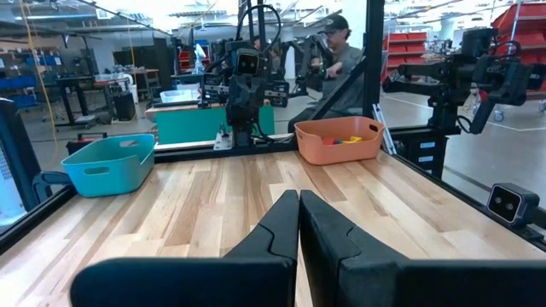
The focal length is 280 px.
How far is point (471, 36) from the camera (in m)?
0.713
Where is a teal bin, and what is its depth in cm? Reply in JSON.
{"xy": [108, 167], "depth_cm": 53.6}
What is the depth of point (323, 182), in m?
0.564
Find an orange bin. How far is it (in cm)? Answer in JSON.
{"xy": [342, 128], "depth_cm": 75.9}
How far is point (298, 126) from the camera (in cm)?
73.4
